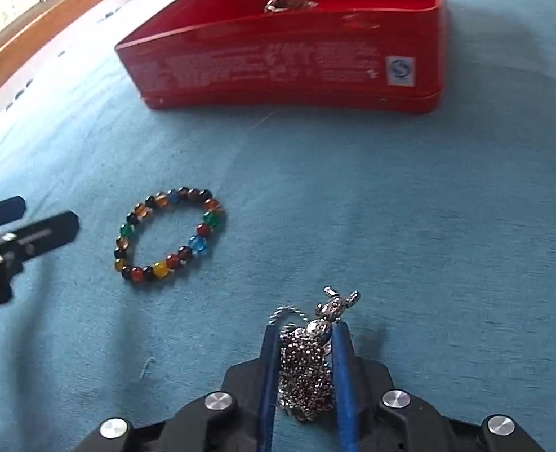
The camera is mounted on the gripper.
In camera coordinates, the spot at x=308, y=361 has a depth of 11.8 cm.
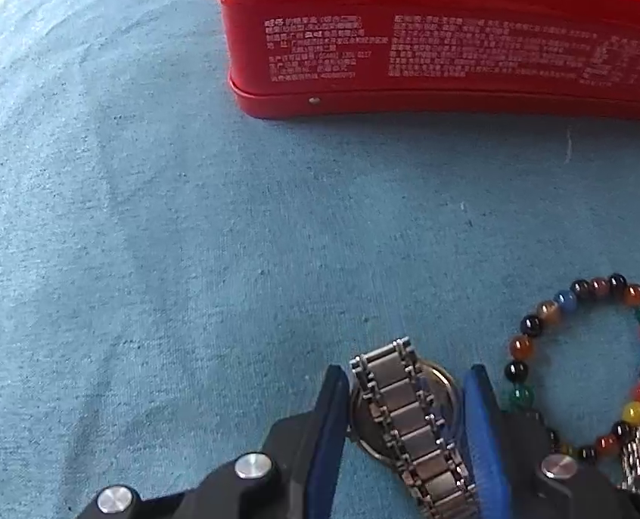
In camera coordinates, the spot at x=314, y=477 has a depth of 7.6 cm.
